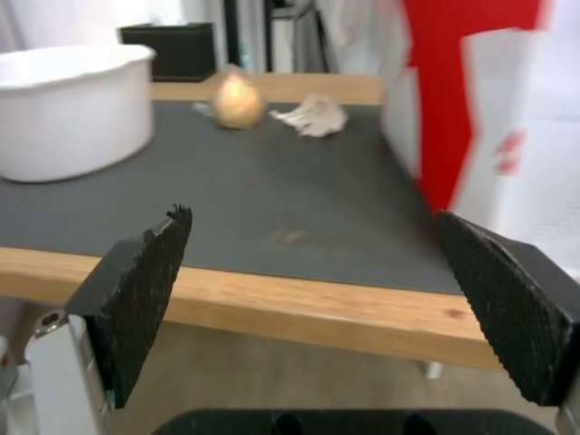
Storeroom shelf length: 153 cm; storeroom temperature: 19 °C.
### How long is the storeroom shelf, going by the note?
The storeroom shelf is 153 cm long.

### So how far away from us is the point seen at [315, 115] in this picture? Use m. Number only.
0.477

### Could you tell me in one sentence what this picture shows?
Two dark gripper fingers reach toward a table with a grey top and wooden edge, which holds a white round container, a yellowish onion-like object, a pale crumpled item and a large red-and-white object.

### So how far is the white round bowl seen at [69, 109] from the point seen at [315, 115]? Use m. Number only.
0.324

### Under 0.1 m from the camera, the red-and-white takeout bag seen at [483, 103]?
No.

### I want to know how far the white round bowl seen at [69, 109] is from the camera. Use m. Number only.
0.324

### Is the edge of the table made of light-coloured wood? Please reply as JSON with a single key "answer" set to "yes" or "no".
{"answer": "yes"}

